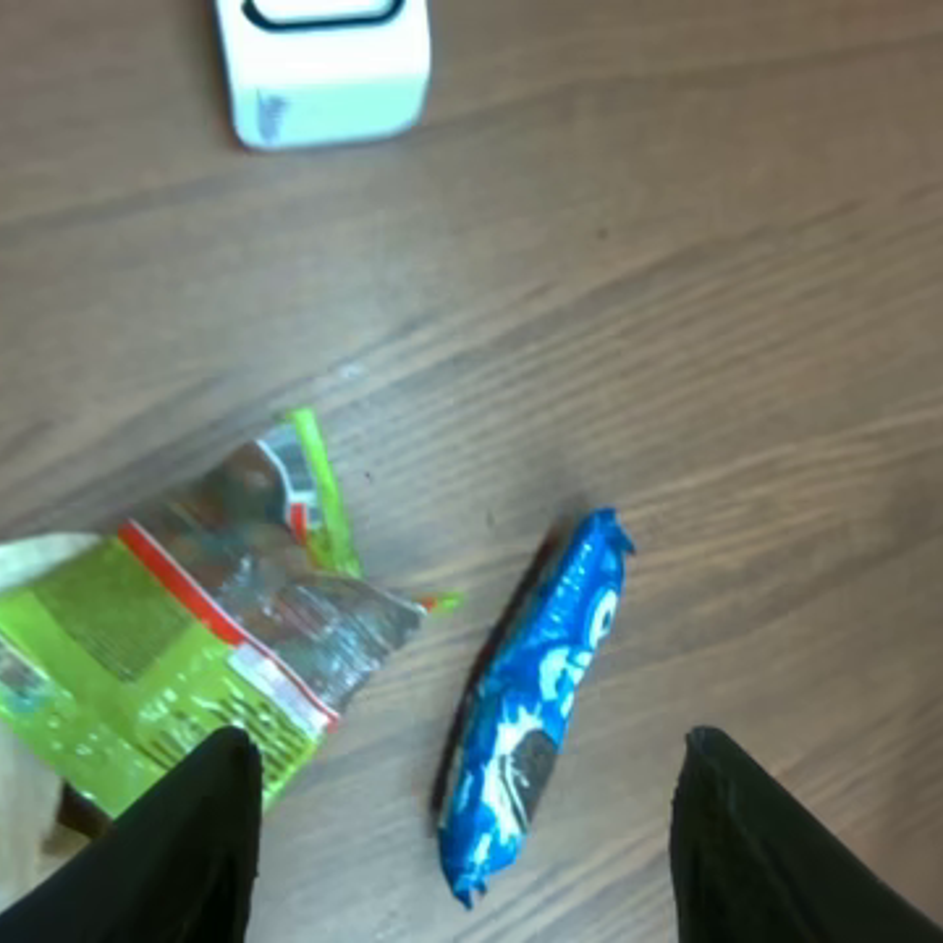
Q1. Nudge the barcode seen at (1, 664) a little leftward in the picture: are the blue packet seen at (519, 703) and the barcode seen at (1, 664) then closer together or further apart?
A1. Further apart.

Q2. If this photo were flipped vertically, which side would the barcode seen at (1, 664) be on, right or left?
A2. Left.

